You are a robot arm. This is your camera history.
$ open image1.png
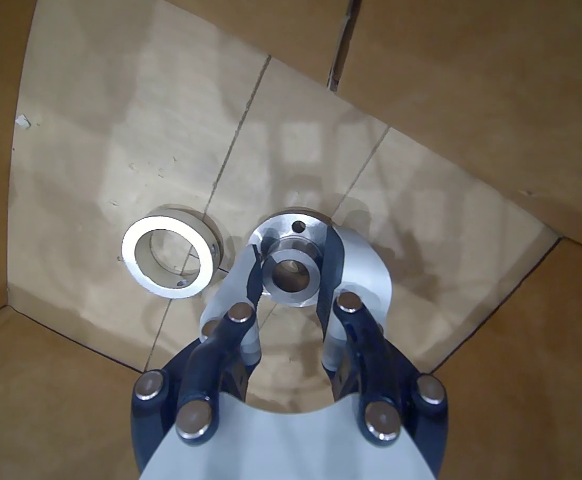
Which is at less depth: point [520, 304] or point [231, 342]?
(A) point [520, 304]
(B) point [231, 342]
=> B
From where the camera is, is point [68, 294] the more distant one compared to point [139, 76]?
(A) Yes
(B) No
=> A
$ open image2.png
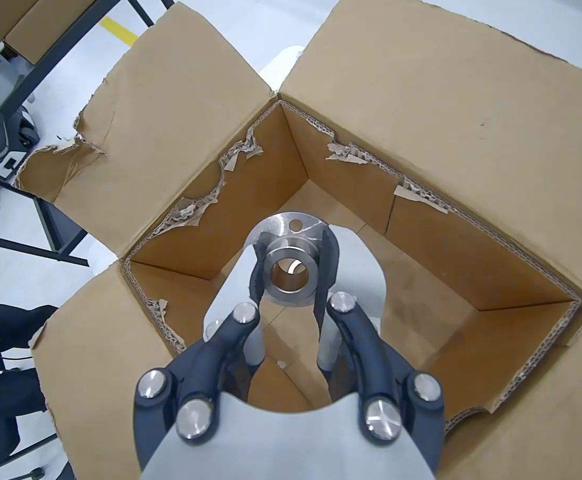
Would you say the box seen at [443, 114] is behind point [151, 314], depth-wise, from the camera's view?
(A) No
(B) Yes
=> A
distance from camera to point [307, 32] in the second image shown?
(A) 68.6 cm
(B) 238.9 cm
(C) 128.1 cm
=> C
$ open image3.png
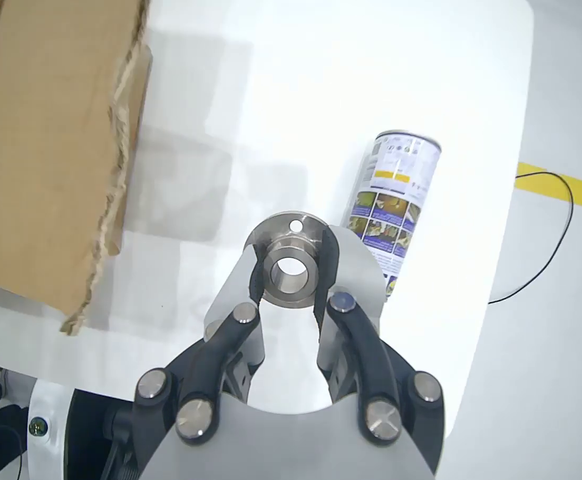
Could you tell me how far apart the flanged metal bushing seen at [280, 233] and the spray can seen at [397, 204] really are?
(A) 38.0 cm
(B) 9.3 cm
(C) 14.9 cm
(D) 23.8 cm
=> C
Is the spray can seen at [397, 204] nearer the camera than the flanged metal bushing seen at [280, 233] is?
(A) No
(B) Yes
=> A
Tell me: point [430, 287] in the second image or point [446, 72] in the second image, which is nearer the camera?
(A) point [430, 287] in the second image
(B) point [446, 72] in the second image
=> B
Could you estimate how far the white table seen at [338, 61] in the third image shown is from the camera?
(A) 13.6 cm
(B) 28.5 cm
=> B
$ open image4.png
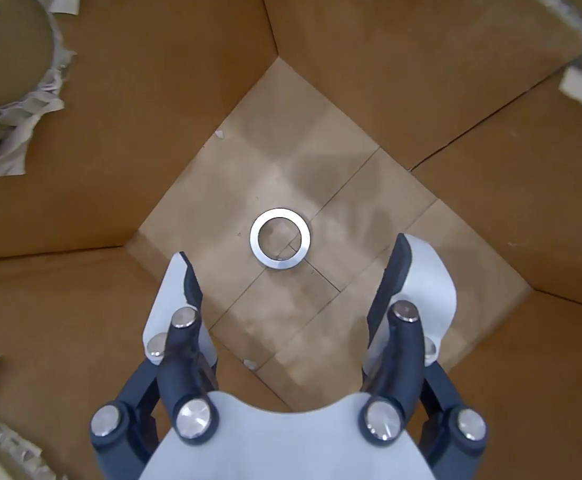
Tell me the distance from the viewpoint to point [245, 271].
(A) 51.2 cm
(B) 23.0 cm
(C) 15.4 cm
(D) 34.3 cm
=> B
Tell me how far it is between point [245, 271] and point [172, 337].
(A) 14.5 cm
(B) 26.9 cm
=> A
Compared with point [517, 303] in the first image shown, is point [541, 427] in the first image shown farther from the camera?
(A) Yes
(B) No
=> B
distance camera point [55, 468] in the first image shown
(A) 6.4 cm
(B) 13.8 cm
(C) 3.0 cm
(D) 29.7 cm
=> B
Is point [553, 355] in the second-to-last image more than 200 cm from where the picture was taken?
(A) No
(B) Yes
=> A
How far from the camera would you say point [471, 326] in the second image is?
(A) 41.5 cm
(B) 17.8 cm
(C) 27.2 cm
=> C
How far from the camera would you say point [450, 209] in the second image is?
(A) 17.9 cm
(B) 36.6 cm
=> A
